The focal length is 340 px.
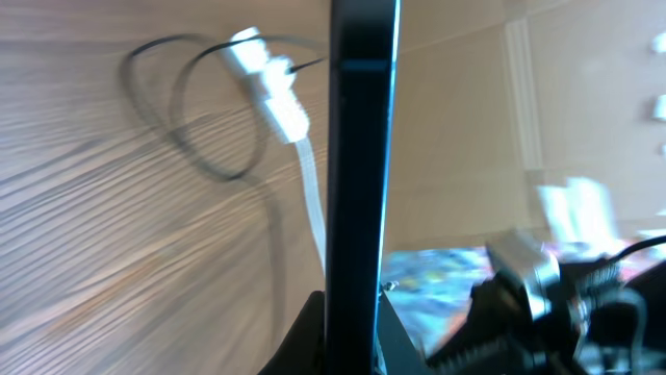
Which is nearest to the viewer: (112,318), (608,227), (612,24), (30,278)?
(30,278)

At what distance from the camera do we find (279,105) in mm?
596

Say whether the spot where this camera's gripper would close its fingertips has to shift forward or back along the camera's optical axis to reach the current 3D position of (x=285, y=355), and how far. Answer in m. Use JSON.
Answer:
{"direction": "back", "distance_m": 0.033}

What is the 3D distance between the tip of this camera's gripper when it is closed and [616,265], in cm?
23.4

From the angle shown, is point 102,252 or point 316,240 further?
point 316,240

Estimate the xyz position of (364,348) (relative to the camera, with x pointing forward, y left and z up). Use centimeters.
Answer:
(6.3, -0.6, -3.0)

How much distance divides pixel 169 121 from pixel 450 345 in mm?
382

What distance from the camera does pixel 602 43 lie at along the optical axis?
0.755 meters

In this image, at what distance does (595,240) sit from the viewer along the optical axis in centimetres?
90.0

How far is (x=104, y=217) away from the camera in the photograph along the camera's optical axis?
0.328 meters

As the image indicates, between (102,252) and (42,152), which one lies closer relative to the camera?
(42,152)

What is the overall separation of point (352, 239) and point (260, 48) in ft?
1.949

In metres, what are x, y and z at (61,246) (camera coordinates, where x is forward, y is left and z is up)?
(0.293, 0.238, -0.051)

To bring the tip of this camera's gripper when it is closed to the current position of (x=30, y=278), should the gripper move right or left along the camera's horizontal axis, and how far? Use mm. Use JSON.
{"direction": "left", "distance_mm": 244}

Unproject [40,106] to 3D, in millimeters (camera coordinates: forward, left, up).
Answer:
(292, 256, 71)

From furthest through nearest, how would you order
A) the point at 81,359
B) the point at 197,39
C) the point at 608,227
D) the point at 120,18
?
the point at 608,227 → the point at 197,39 → the point at 120,18 → the point at 81,359

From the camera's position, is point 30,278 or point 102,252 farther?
point 102,252

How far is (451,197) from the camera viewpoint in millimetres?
998

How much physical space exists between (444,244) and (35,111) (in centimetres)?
101.0

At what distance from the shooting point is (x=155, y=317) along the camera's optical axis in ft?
1.182

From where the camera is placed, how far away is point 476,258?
3.445ft

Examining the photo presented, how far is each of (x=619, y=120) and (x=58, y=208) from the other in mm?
1058

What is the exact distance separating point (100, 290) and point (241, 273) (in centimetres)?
19.4

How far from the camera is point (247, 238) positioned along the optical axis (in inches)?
19.96

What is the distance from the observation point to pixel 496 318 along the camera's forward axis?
23.7cm

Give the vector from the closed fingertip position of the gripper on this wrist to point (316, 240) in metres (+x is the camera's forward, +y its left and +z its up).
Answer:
(0.594, 0.034, -0.072)

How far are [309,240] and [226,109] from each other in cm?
29.4
